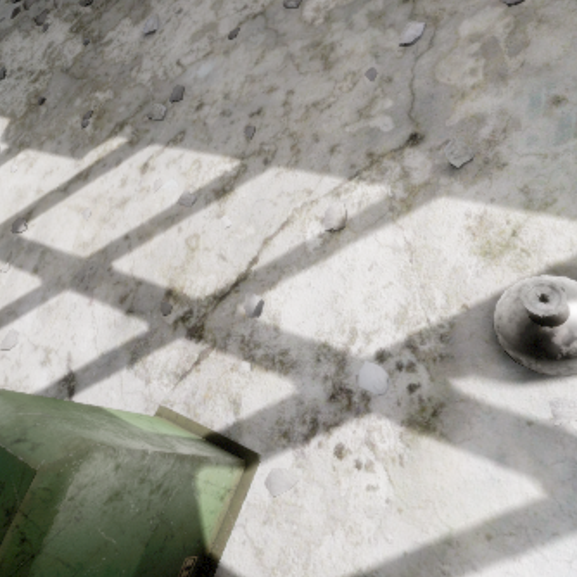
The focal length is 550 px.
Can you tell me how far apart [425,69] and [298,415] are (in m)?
2.41

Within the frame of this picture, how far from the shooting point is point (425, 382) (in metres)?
2.94

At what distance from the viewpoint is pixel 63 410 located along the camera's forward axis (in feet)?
9.43

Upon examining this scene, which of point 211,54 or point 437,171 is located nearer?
point 437,171

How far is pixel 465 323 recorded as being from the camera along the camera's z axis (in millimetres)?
2924

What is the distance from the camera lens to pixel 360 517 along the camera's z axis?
9.48 ft

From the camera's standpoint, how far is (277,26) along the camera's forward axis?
14.8 feet

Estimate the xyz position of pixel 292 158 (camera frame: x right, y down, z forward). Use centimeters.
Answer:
(6, -94, 395)

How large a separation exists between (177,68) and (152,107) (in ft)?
1.44

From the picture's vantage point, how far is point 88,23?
5944 millimetres

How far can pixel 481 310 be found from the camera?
2904mm

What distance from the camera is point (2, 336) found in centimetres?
486

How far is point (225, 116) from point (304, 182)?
107cm

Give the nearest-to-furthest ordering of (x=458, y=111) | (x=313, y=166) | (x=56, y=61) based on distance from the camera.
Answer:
(x=458, y=111) < (x=313, y=166) < (x=56, y=61)

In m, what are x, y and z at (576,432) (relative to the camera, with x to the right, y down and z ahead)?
(1.38, 0.69, 2.48)

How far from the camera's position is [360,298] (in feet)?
10.9

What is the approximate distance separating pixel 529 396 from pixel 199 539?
1.93m

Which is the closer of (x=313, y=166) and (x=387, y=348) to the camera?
(x=387, y=348)

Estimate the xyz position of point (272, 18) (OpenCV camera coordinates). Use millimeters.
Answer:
(-108, -2245, 4577)

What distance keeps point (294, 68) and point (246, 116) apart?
1.73 feet

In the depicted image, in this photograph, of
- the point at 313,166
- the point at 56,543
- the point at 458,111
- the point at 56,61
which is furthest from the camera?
the point at 56,61

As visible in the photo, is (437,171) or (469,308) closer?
(469,308)

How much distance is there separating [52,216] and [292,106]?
7.80 feet
